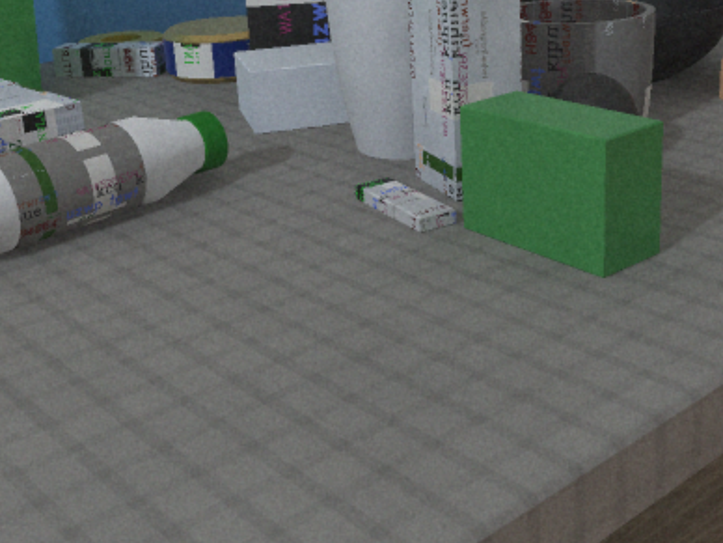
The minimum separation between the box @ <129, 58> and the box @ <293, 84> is 0.14m.
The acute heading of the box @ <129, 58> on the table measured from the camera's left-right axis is 13 deg.
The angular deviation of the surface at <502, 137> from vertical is 0 deg.
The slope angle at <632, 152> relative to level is 90 deg.
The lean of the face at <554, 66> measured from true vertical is 2 deg.
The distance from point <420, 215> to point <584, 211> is 0.08m.
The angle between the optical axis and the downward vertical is 67 deg.
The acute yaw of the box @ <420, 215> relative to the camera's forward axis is 28 deg.
